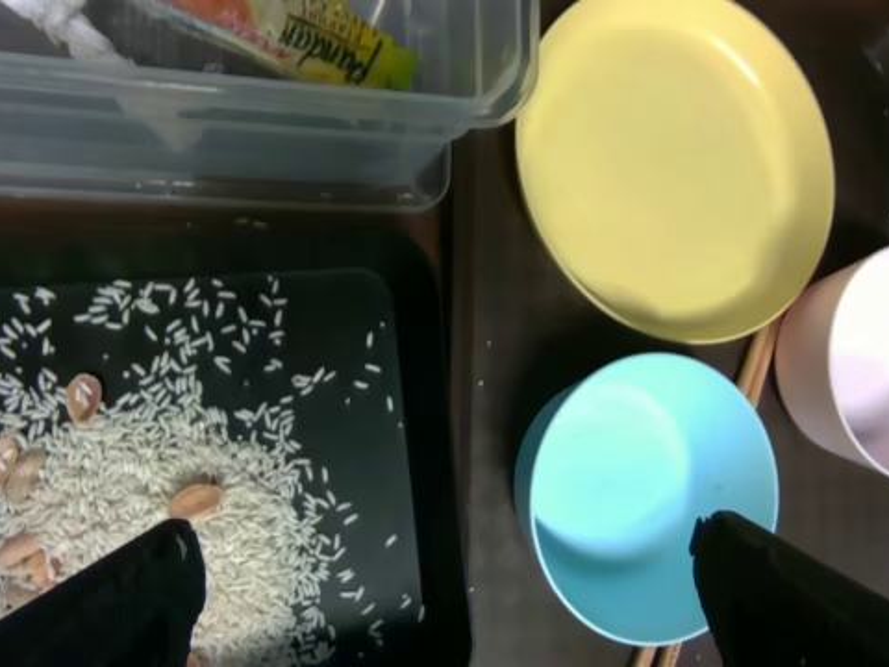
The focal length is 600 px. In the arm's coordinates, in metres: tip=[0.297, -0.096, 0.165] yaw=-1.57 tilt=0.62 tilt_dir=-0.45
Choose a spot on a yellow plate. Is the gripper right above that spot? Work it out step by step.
Yellow plate: at (675, 163)
Going straight down, the gripper lands at: (321, 450)
Gap right in the image ≈ 0.179 m
Gap up in the image ≈ 0.147 m
Image right, in the arm's axes = (cos(yaw), sin(yaw)) = (cos(-1.57), sin(-1.57)) = (0.001, -1.000)
Image up, in the arm's axes = (-sin(yaw), cos(yaw)) = (1.000, 0.001)
Move = gap right × image right + gap up × image up = 0.179 × (0.001, -1.000) + 0.147 × (1.000, 0.001) = (0.147, -0.179) m
Goal = tip + move = (0.297, -0.096) + (0.147, -0.179) = (0.444, -0.275) m
Length of the move = √(0.147² + (-0.179)²) = 0.232 m
Lined up (within 0.02 m)? 0.232 ≥ 0.02, so no
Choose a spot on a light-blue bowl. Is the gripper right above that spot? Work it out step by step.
Light-blue bowl: at (647, 447)
Going straight down, the gripper lands at: (321, 450)
Gap right in the image ≈ 0.158 m
Gap up in the image ≈ -0.001 m
Image right, in the arm's axes = (cos(yaw), sin(yaw)) = (cos(-1.57), sin(-1.57)) = (0.001, -1.000)
Image up, in the arm's axes = (-sin(yaw), cos(yaw)) = (1.000, 0.001)
Move = gap right × image right + gap up × image up = 0.158 × (0.001, -1.000) + (-0.001) × (1.000, 0.001) = (-0.001, -0.158) m
Goal = tip + move = (0.297, -0.096) + (-0.001, -0.158) = (0.296, -0.254) m
Length of the move = √((-0.001)² + (-0.158)²) = 0.158 m
Lined up (within 0.02 m)? 0.158 ≥ 0.02, so no
